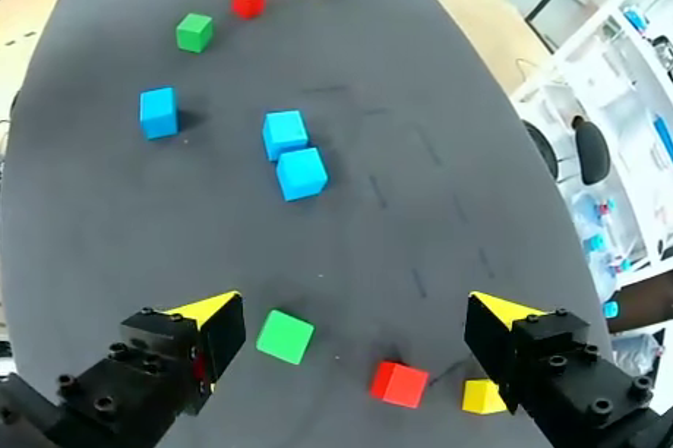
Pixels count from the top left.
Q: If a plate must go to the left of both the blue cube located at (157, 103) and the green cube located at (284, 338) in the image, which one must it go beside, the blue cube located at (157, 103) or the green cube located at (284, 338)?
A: the blue cube
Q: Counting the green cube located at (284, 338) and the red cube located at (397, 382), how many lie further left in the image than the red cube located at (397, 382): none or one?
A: one
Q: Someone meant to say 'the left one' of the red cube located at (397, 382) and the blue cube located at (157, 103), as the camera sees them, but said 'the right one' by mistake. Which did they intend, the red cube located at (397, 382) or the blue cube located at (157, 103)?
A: the blue cube
